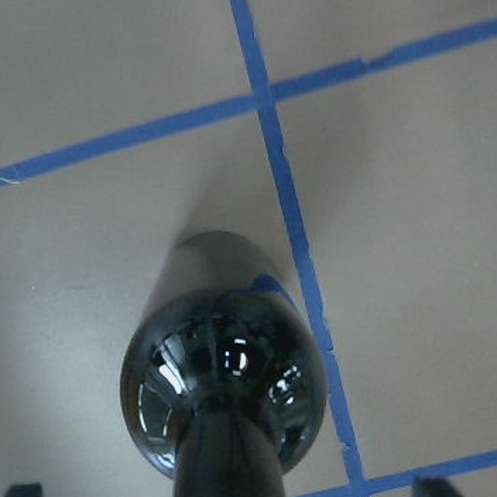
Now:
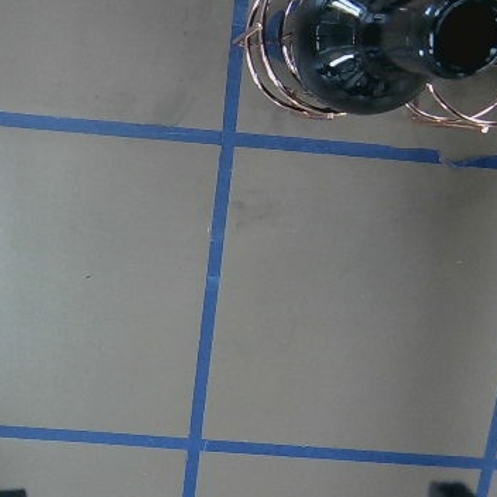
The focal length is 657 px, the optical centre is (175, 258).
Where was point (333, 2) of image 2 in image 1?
out of view
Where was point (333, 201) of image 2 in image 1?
out of view
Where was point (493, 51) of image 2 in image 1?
moved
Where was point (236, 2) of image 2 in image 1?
out of view
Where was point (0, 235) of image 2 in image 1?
[455, 201]
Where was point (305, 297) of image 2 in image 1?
out of view
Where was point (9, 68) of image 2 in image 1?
out of view
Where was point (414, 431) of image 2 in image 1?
out of view
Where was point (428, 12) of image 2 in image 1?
moved
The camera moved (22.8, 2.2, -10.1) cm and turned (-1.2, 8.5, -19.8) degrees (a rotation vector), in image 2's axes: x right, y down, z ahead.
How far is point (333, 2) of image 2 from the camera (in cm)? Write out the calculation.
In image 1: out of view, so can't triangulate
Estimated depth ≈ 29.0 cm
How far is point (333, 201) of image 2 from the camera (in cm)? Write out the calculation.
In image 1: out of view, so can't triangulate
Estimated depth ≈ 47.7 cm
